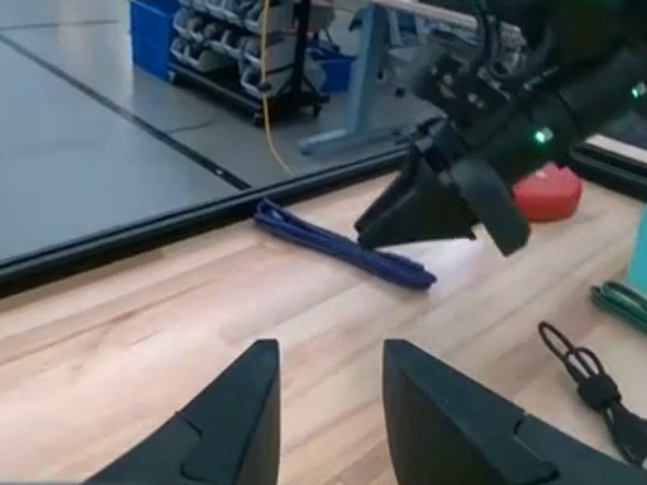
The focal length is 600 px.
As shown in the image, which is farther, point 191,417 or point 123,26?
point 123,26

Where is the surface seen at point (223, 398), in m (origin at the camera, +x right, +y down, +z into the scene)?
(-0.013, 0.021, 0.079)

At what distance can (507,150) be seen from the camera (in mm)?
398

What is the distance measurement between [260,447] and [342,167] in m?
0.577

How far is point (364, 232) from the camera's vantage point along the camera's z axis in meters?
0.432

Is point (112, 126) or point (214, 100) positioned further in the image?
point (214, 100)

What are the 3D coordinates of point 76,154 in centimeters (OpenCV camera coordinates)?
(-110.6, -39.4, 262.8)

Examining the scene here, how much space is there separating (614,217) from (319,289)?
1.179 feet

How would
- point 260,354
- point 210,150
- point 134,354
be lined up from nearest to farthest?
1. point 260,354
2. point 134,354
3. point 210,150

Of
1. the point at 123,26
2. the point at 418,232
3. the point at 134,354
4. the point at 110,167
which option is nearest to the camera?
the point at 134,354

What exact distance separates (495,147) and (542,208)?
0.792 feet

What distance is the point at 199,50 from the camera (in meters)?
3.464

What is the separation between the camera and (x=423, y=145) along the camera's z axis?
1.455 feet

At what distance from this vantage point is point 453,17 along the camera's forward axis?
215.3cm

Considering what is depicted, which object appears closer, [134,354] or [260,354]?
[260,354]

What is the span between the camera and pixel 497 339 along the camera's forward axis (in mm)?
436

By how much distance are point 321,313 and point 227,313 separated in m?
0.068

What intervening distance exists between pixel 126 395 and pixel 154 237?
0.172 metres

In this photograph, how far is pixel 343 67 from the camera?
137.88 inches

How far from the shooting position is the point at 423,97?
0.393m

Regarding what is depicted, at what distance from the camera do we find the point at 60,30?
4.440 m

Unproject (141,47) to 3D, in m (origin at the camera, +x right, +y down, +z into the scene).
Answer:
(-1.178, -1.263, 3.845)

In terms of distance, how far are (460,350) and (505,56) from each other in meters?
0.195
